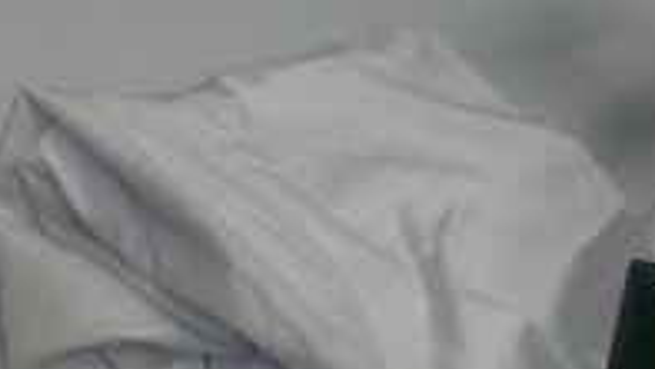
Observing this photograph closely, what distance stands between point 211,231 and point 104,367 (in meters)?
0.049

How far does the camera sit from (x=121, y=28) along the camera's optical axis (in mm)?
274

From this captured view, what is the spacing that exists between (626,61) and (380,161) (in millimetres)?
206

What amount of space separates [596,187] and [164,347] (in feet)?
0.671

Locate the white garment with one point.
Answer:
[347,287]

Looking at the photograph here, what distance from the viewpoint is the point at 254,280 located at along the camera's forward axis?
7.90 inches

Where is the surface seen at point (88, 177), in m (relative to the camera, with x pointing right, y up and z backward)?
(-0.067, 0.002, -0.196)

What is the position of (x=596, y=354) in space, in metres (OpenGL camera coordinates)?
(0.083, -0.054, -0.244)

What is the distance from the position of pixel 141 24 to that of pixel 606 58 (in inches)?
9.91

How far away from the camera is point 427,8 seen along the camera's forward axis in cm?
37.7

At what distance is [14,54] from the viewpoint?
0.788 ft

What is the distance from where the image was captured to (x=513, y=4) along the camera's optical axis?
0.416 meters

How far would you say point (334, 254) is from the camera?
22.8 cm

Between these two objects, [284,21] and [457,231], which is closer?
[457,231]

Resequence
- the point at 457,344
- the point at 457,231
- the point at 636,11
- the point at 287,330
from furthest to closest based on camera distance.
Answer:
the point at 636,11
the point at 457,231
the point at 457,344
the point at 287,330

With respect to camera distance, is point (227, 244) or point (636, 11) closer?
point (227, 244)

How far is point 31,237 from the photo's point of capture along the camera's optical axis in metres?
0.187

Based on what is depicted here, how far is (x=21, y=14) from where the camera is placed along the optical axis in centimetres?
25.7
